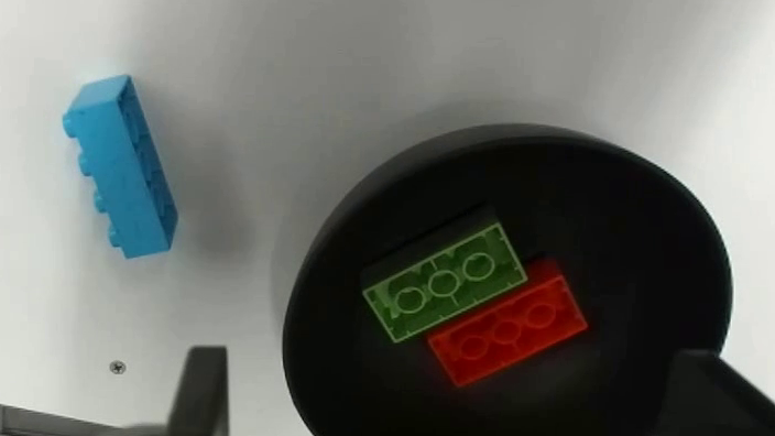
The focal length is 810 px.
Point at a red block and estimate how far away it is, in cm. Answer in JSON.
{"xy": [511, 331], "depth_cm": 36.1}
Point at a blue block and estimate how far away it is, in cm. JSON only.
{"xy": [123, 167], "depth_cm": 30.6}
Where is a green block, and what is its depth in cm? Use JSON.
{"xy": [446, 282], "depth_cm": 34.6}
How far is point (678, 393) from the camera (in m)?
0.156
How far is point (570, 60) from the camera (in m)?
0.320
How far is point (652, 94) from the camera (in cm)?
33.0
